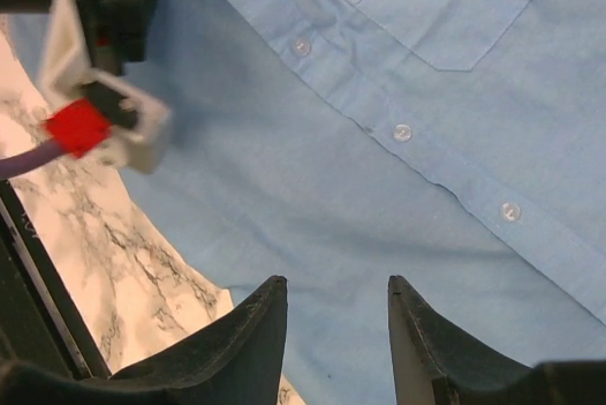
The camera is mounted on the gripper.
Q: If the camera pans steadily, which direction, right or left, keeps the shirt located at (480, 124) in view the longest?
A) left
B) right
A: B
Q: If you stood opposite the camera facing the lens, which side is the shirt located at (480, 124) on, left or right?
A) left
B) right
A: A
